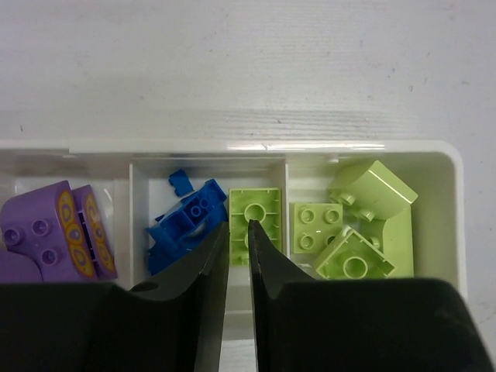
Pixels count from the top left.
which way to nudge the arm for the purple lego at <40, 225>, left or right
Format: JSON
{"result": "left"}
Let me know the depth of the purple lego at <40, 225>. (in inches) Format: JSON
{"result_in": 6.4}
